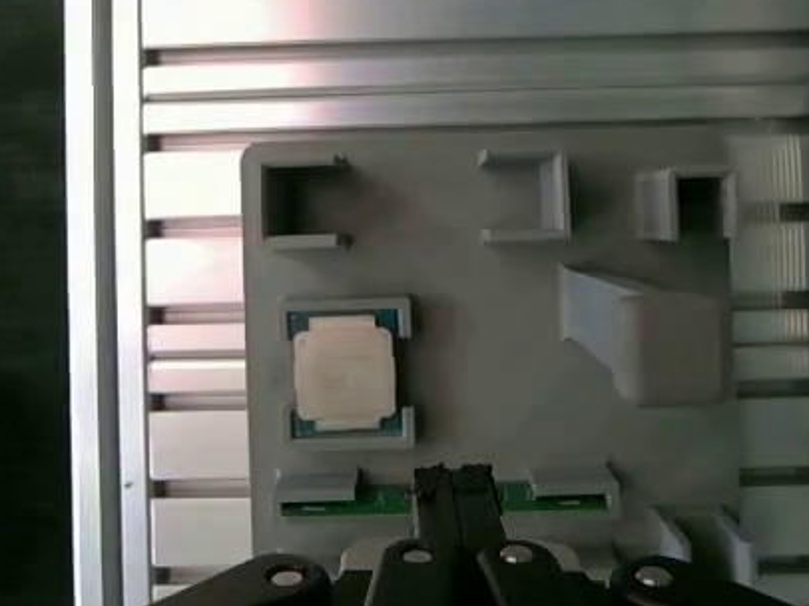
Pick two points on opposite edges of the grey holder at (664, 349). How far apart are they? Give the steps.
Physical size ≈ 3.1 cm
Edge pixels: (627, 401), (652, 290)
Size in pixels = √((652 − 627)² + (401 − 290)²) = 114 px
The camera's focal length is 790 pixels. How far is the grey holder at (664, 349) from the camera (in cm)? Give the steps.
Distance = focal length × physical size ÷ size in pixels = 790 × 3.1 ÷ 114 = 21.5 cm
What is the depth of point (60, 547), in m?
1.203
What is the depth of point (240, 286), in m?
0.364
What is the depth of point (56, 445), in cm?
120.4
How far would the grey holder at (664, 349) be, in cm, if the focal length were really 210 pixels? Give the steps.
Distance = focal length × physical size ÷ size in pixels = 210 × 3.1 ÷ 114 = 5.7 cm
